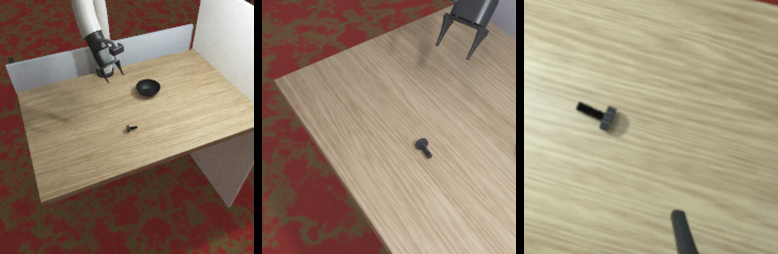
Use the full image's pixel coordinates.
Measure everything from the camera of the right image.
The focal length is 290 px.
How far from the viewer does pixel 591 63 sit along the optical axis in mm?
349

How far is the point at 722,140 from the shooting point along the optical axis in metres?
0.36

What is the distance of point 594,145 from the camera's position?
0.34 meters

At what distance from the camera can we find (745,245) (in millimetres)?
348

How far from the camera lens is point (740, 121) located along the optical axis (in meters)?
0.36

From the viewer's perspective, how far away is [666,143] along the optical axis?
350 millimetres

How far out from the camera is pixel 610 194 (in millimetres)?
332

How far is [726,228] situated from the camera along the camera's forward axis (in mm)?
347

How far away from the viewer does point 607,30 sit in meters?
0.36
